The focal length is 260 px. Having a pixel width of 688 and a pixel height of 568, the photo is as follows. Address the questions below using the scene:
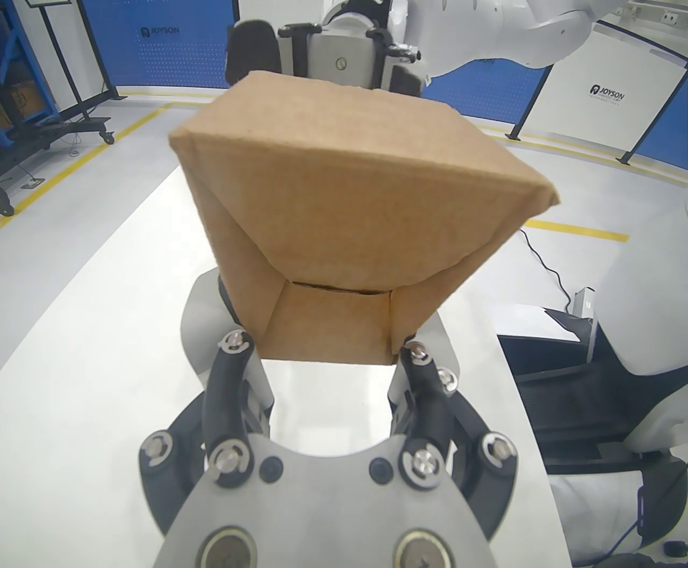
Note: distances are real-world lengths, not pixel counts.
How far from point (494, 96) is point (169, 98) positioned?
349.2 centimetres

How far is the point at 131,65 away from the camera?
2467mm

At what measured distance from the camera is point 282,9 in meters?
2.099

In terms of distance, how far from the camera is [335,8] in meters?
0.228

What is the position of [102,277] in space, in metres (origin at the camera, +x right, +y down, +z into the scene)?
(-0.313, -0.016, 0.342)

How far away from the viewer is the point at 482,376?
12.38 inches

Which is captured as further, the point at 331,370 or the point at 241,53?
the point at 331,370

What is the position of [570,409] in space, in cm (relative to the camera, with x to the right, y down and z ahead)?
(56.1, 27.8, 55.5)

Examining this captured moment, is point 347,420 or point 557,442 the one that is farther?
point 557,442

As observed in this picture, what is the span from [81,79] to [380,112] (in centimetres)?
391.0

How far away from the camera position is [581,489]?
427 millimetres

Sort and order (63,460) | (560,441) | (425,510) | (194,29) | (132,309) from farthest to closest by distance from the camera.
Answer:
(194,29), (560,441), (132,309), (63,460), (425,510)

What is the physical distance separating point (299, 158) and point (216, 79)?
11.583ft

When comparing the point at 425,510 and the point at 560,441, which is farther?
the point at 560,441

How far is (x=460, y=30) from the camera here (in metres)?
0.276

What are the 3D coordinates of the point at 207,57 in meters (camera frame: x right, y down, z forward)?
(-1.212, -2.314, 2.419)

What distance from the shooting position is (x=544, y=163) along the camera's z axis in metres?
2.380

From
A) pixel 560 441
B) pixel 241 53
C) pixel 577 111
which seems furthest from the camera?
pixel 577 111

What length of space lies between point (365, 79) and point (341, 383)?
28.9 cm

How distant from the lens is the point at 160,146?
1.946 meters

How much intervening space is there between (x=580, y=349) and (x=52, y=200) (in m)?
2.565

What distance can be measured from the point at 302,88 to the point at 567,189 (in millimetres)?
2972

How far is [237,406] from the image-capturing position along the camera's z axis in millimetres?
71
